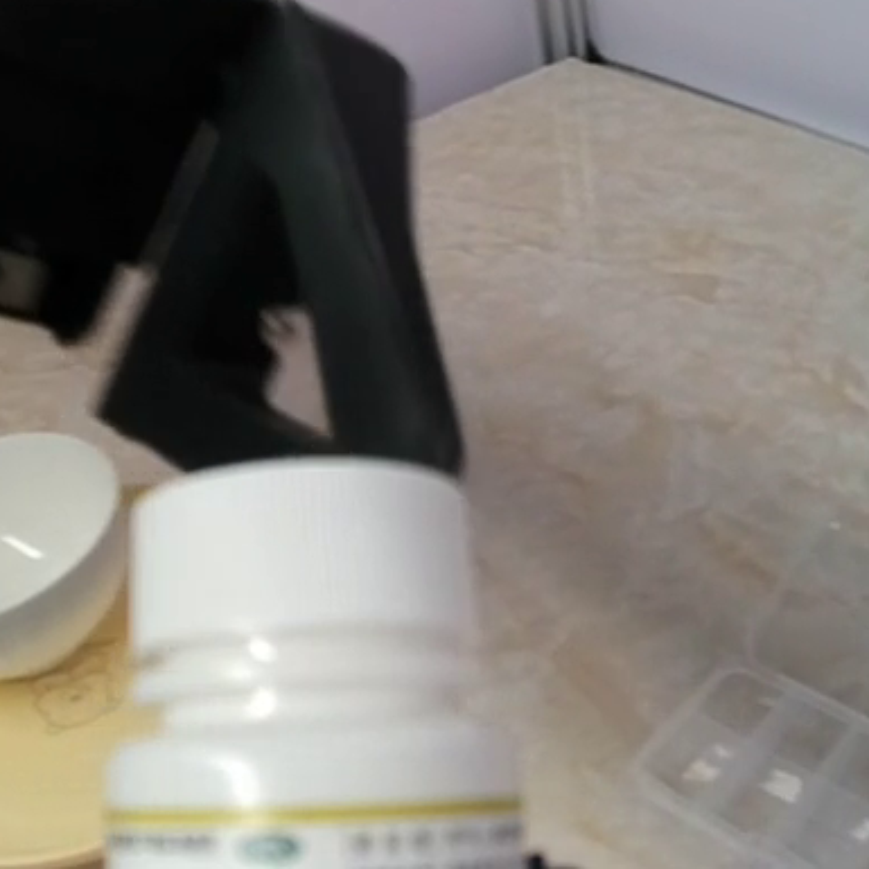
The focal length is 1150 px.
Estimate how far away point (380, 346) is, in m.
0.115
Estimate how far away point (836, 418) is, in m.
0.494
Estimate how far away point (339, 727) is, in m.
0.074
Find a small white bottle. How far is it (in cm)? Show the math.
Location: (301, 587)
Edges: (141, 663), (470, 663)
Apparent size = 470 − 141 = 329 px
Real size ≈ 2.4 cm
Depth = focal length × real size / apparent size = 1150 × 2.4 / 329 = 8.4 cm
